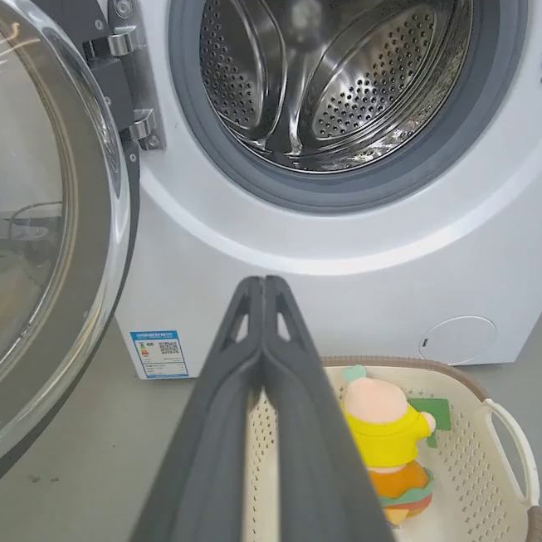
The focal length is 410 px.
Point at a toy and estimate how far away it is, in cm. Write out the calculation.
Location: (391, 425)
Opposite edges: (374, 378), (427, 506)
Size in pixels = √((427 - 374)² + (506 - 378)²) = 139 px
Real size ≈ 15.5 cm
Distance from the camera = focal length · real size / size in pixels = 410 · 15.5 / 139 = 45.7 cm
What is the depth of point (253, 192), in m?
0.473
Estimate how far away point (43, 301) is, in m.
0.318
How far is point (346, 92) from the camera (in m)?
0.743
